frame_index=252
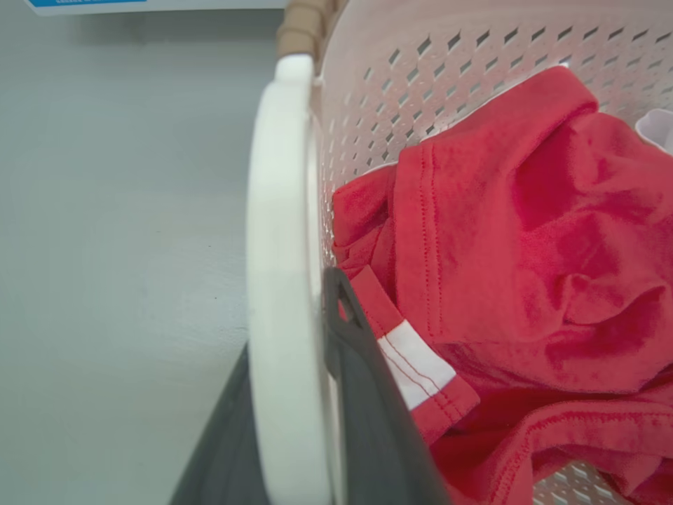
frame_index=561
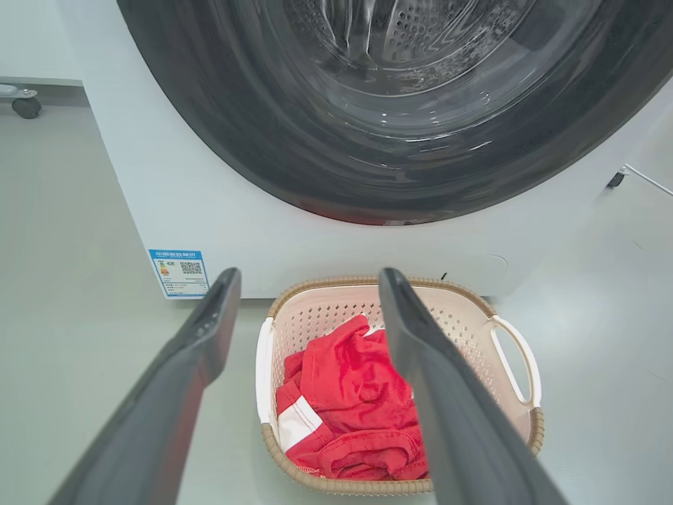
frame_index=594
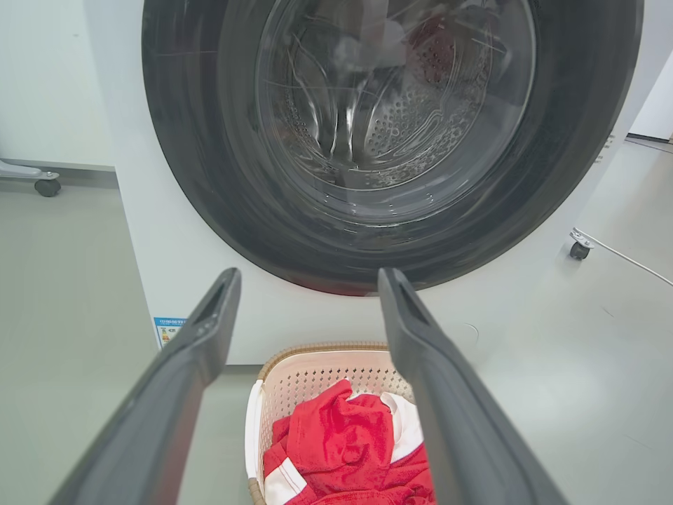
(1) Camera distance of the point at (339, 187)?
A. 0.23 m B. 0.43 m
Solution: B
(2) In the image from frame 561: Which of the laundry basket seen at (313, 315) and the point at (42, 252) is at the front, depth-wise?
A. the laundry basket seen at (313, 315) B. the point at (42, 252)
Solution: A
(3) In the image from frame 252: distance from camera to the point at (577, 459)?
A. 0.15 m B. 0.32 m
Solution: A
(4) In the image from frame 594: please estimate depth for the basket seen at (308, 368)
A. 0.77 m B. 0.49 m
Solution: B
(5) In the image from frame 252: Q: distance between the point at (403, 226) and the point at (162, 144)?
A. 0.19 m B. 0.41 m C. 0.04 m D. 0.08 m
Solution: A
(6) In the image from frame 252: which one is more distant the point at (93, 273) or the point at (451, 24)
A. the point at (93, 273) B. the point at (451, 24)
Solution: A
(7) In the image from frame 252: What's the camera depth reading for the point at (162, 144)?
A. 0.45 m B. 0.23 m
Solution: B
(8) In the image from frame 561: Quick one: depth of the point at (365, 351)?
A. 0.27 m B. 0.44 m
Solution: B
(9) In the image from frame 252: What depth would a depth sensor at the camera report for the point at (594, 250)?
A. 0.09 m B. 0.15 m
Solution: B
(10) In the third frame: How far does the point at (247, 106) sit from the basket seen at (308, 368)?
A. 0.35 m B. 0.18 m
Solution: A
